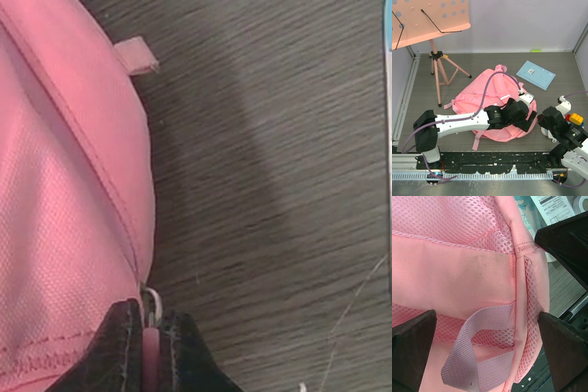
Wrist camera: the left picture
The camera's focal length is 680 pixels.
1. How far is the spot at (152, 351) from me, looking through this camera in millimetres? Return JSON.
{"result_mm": 114}
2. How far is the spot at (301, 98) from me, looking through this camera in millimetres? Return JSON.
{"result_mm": 264}
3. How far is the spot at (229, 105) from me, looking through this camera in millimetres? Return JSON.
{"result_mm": 274}
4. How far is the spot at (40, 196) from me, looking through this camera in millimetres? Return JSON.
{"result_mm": 159}
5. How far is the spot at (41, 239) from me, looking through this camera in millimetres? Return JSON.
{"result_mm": 156}
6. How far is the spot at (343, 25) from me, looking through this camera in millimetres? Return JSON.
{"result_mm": 259}
